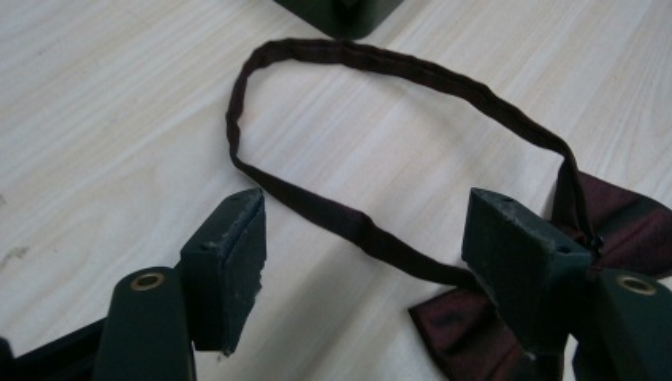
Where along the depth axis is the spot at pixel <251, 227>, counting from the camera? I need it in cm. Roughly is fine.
The depth is 9 cm.
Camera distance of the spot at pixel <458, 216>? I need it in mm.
Roughly 158 mm.
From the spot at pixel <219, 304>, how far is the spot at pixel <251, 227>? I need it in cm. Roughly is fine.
2 cm or so.
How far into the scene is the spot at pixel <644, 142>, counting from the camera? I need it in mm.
Somewhere near 181 mm.
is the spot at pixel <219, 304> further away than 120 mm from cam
no
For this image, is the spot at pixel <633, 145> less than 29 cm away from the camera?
yes
